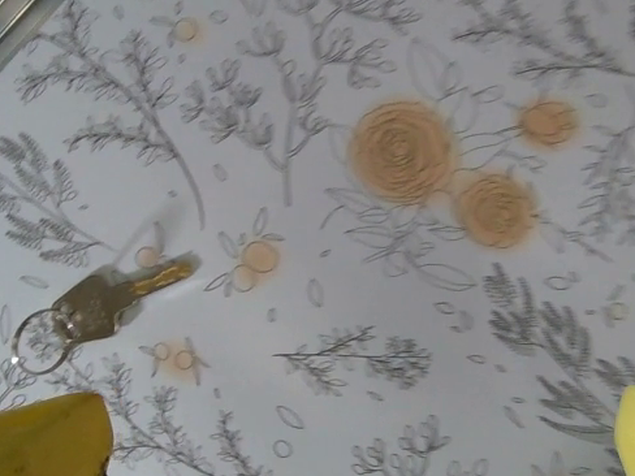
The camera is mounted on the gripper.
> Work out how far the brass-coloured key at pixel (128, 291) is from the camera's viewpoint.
About 192 mm.
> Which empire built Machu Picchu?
The Inca Empire
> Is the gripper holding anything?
No, the gripper doesn't appear to be holding anything.
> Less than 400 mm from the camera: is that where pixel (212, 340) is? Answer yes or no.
Yes.
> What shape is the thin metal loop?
A round ring
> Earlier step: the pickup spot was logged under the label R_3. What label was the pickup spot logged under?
The pickup spot was logged under R_3.
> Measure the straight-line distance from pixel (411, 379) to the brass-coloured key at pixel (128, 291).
About 109 mm.
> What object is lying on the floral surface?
Key
